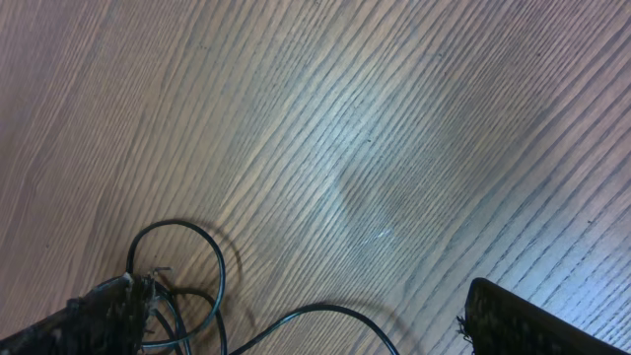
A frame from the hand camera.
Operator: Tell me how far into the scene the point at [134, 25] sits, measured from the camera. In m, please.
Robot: ~0.305 meters
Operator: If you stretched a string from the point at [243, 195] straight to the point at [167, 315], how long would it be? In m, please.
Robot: ~0.155 meters
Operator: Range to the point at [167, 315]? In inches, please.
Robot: ~12.7 inches
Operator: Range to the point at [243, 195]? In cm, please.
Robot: ~28.8 centimeters
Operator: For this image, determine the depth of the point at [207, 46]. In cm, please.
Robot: ~28.5 centimeters
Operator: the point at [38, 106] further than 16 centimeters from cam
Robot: yep
